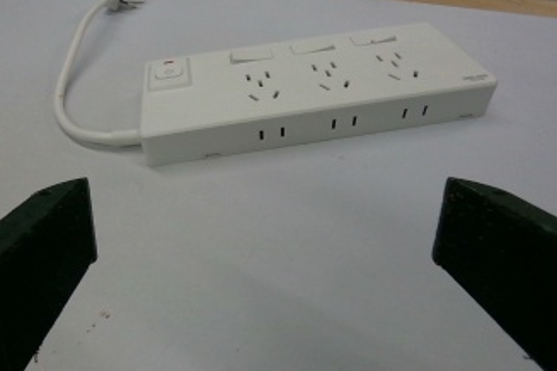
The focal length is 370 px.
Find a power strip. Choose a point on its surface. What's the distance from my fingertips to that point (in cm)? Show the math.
Where the fingertips would meet: pixel (258, 188), depth: about 11.2 cm
Power strip: pixel (293, 92), depth: about 22.6 cm
Forward = object depth - fingertip depth = 22.6 - 11.2 = 11.4 cm
Right of the fingertips: about 3.1 cm
Down from the fingertips: about -5.2 cm
Distance = sqrt(forward^2 + right^2 + down^2) = sqrt(11.4^2 + 3.1^2 + (-5.2)^2) = 12.9 cm
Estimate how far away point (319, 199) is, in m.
0.20
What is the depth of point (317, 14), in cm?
35.5
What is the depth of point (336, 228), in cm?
18.2
